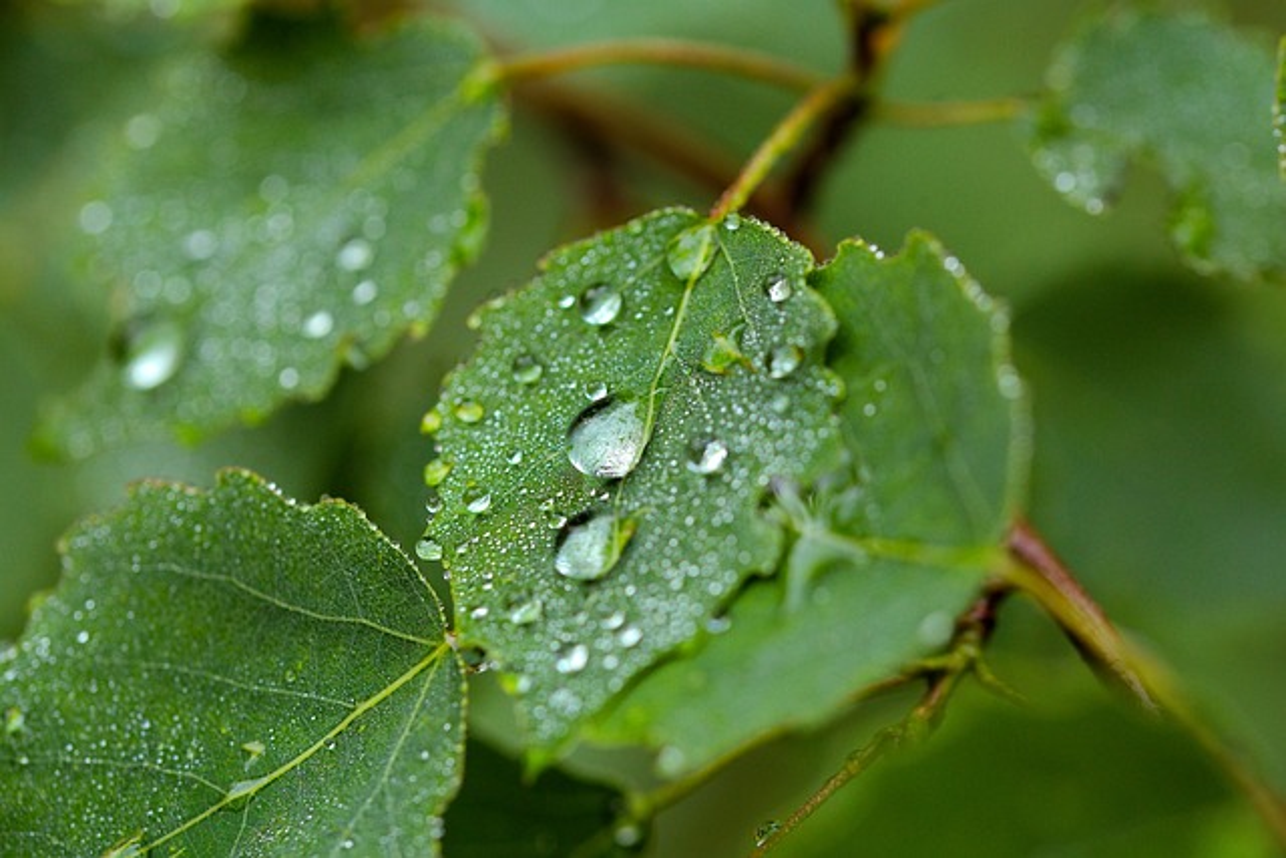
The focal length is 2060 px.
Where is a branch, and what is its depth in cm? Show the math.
Position in the image: (662, 59)
Endpoints: (497, 63), (818, 75)
Span in the image = sqrt((818 - 497)^2 + (75 - 63)^2) = 321 px
Real span ≈ 3.2 cm
Distance = focal length * real span / span in the image = 2060 * 3.2 / 321 = 20.5 cm
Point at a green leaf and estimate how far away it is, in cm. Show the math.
Position in the image: (623, 451)
Endpoints: (507, 684), (748, 222)
Span in the image = sqrt((748 - 507)^2 + (684 - 222)^2) = 521 px
Real span ≈ 3.8 cm
Distance = focal length * real span / span in the image = 2060 * 3.8 / 521 = 15.0 cm
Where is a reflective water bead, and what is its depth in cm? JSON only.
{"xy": [607, 439], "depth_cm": 15.2}
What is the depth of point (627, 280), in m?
0.160
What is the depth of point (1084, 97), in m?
0.199
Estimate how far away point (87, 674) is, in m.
0.158
